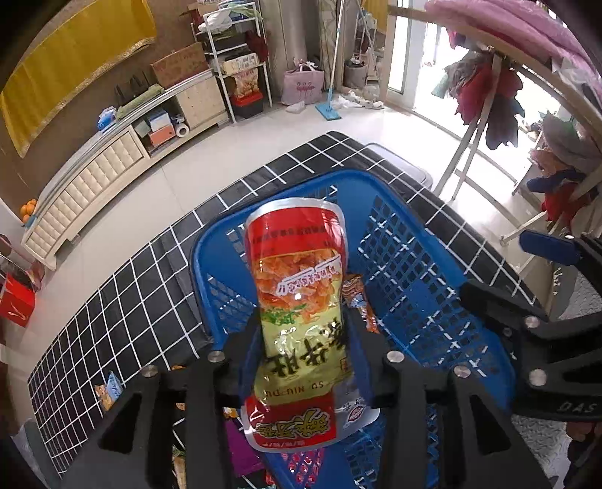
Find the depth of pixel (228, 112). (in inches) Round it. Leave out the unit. 51
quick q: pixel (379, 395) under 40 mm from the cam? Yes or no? No
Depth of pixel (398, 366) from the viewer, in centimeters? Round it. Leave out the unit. 7
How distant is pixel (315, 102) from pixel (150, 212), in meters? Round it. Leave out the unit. 1.29
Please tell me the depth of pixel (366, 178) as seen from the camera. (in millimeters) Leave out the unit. 196
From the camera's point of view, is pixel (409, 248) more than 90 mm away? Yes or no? Yes
